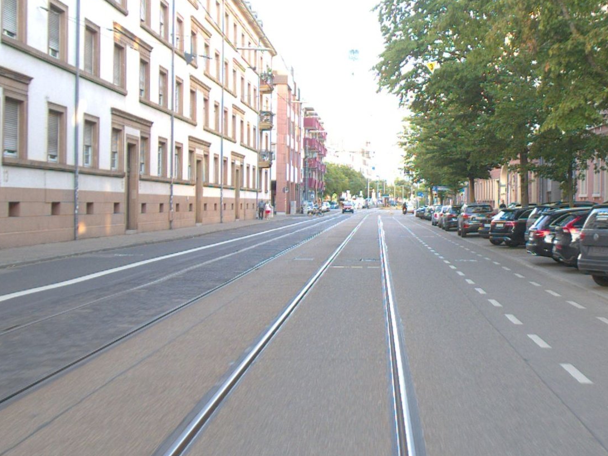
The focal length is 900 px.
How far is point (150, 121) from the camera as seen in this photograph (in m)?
41.1

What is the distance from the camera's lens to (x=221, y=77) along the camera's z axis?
59.5m

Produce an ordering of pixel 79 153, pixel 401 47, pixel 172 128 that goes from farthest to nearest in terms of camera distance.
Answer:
pixel 172 128
pixel 401 47
pixel 79 153

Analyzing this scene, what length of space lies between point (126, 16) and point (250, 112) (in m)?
35.6

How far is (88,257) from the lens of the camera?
2416 cm

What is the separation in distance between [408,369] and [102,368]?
2689 mm

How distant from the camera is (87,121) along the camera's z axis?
1310 inches

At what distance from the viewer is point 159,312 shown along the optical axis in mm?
12299

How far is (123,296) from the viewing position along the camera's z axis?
14309mm

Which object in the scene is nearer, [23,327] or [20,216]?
[23,327]

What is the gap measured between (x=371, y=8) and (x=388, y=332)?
28.6m

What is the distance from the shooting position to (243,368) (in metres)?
8.10

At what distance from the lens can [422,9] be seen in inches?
1509

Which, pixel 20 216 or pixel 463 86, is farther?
pixel 463 86

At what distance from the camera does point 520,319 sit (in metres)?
11.8

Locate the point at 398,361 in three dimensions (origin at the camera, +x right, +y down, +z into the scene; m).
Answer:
(0.91, 1.22, 8.61)

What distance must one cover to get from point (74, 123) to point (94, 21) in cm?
420

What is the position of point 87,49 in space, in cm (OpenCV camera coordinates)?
(-766, -605, 3276)

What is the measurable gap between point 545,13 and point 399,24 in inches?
824

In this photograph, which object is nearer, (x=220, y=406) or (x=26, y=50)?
(x=220, y=406)

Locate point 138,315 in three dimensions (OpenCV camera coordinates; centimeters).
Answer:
(-211, 108, 1192)

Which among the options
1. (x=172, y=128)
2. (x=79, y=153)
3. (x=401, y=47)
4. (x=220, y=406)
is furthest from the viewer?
(x=172, y=128)

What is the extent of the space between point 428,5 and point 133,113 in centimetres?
1316
